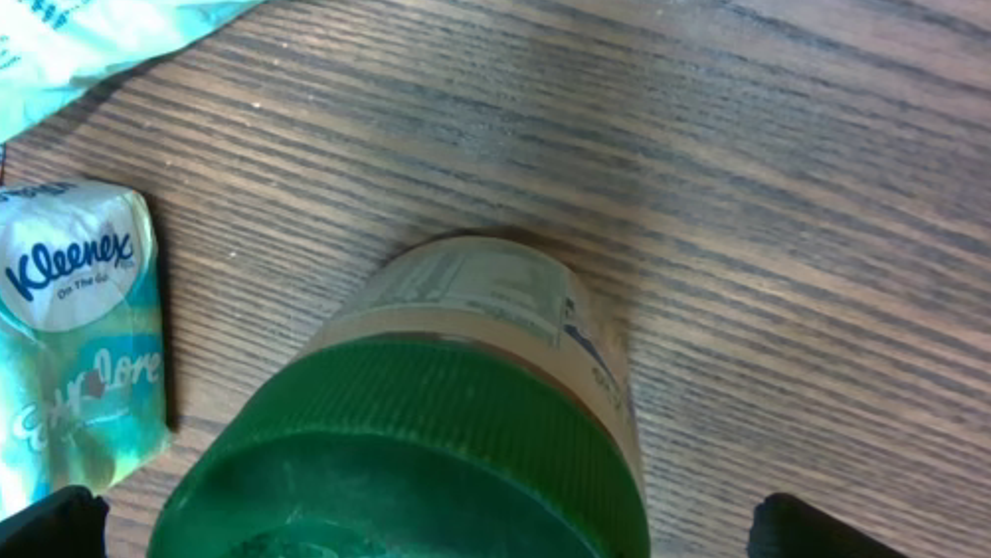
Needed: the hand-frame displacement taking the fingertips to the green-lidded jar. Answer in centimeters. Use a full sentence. The gripper-frame move from the fingertips to the green-lidded jar is 0.4 cm left, 2.1 cm up and 2.0 cm back.
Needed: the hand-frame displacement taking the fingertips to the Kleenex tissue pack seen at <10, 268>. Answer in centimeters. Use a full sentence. The gripper-frame move from the fingertips to the Kleenex tissue pack seen at <10, 268> is 8.4 cm left, 2.5 cm up and 4.1 cm forward.
